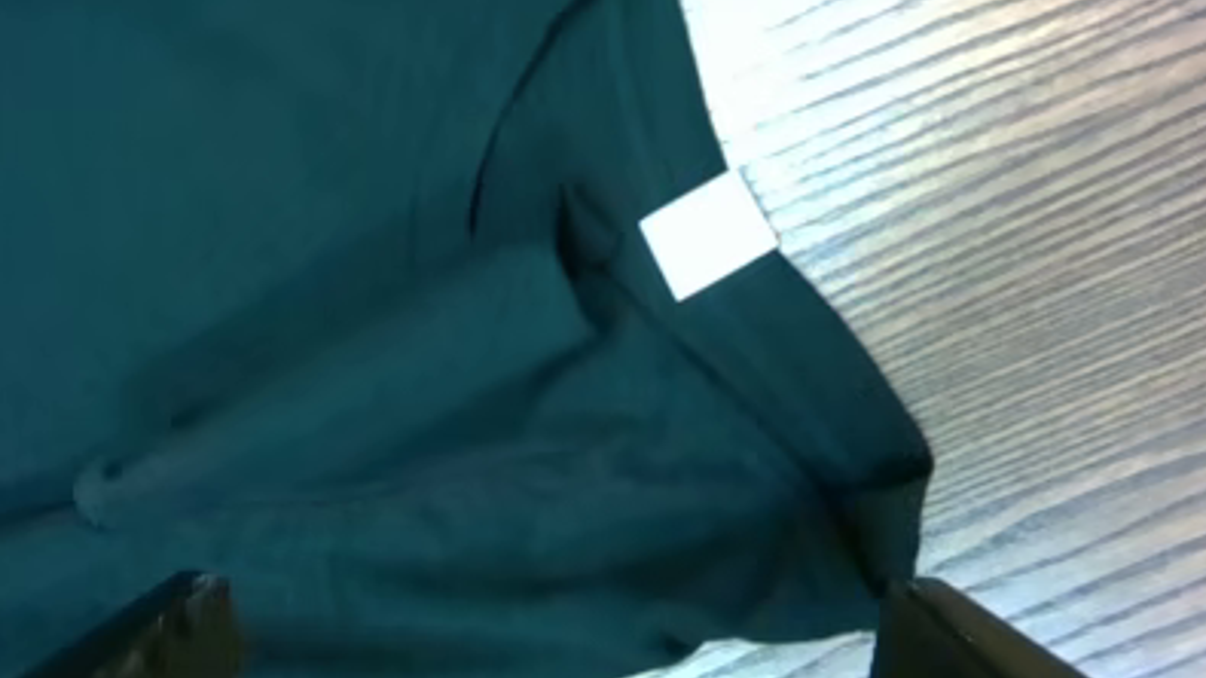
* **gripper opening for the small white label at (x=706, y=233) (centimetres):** 3.5
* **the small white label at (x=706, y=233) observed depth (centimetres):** 30.3
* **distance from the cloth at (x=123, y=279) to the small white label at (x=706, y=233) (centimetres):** 20.3
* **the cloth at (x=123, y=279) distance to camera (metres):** 0.347
